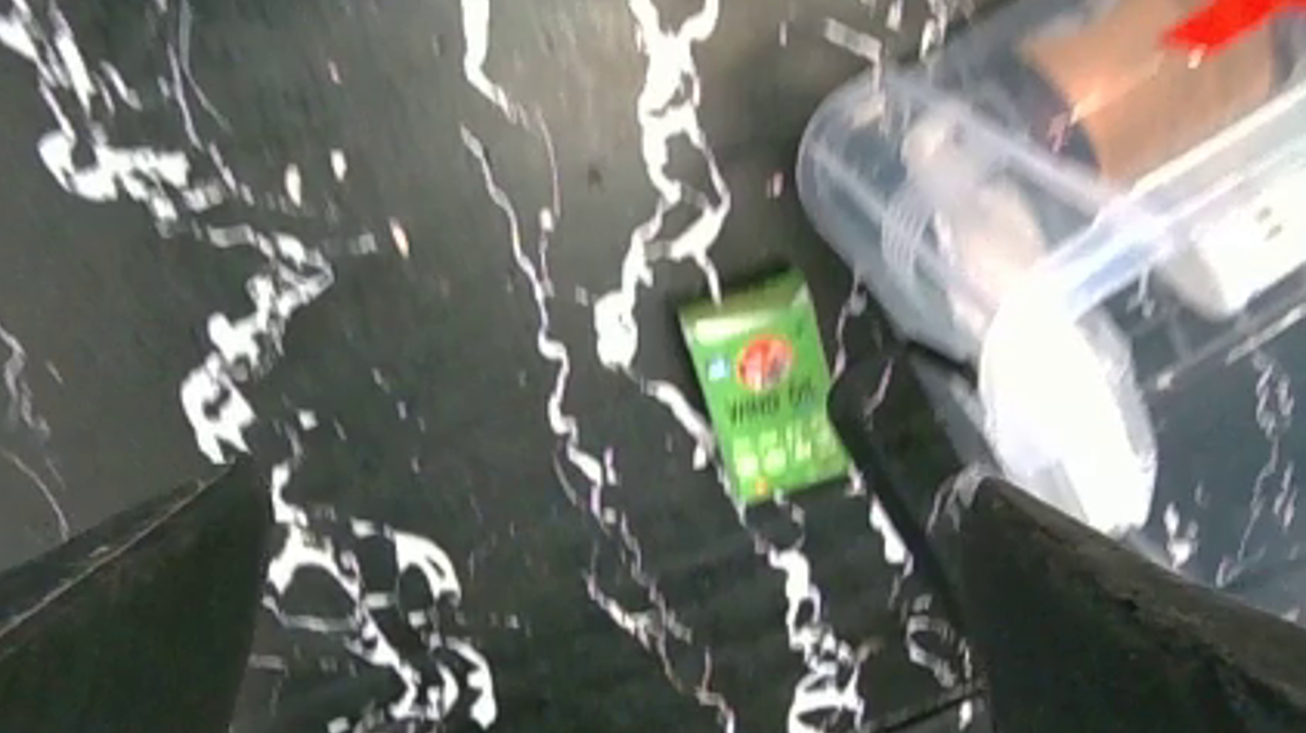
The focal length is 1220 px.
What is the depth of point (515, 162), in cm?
30.1
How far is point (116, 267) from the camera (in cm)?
29.1
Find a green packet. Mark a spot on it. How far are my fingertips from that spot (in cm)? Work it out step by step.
Where the fingertips would meet: at (606, 490), depth: about 14.9 cm
Green packet: at (750, 341), depth: about 31.6 cm
Ahead = object depth - fingertip depth = 31.6 - 14.9 = 16.7 cm
Right of the fingertips: about 3.5 cm
Down from the fingertips: about -1.7 cm
Straight-line distance = sqrt(ahead^2 + right^2 + down^2) = sqrt(16.7^2 + 3.5^2 + (-1.7)^2) = 17.1 cm
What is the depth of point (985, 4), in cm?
30.9
